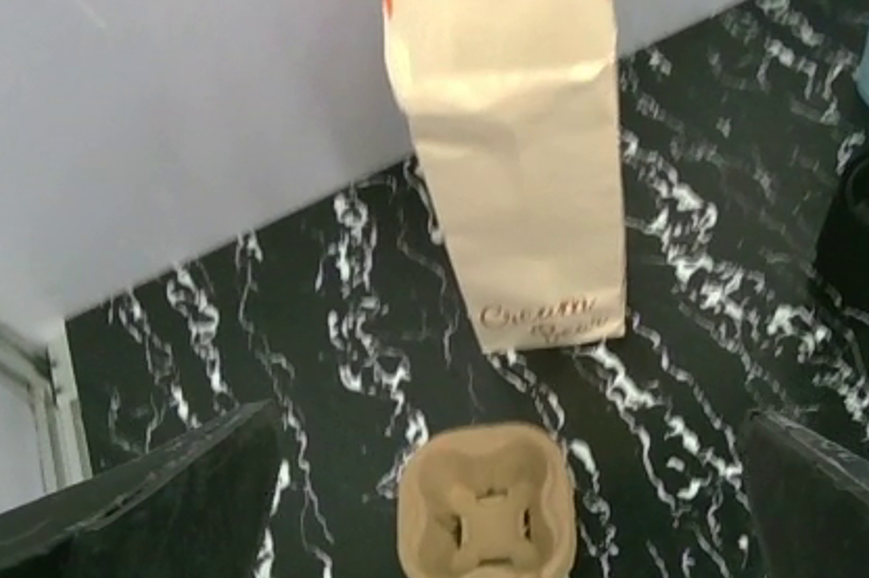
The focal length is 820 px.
Tell me: does a rightward step of the gripper take it away from the cream paper bag located at (500, 3)?
Answer: Yes
Would a 500 mm advance of the gripper leave its fingertips short of the spot where they're even with the cream paper bag located at (500, 3)?
Answer: No
